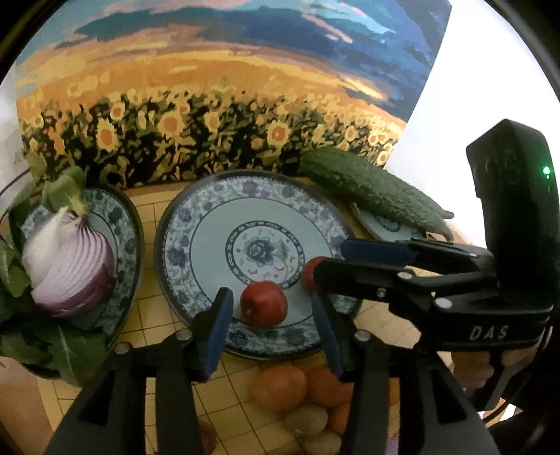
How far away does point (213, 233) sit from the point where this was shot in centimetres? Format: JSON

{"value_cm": 17.4}

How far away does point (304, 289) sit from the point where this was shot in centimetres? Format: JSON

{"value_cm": 16.5}

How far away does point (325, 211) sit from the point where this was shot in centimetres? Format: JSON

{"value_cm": 21.7}

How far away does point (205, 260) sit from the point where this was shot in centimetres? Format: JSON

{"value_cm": 15.8}

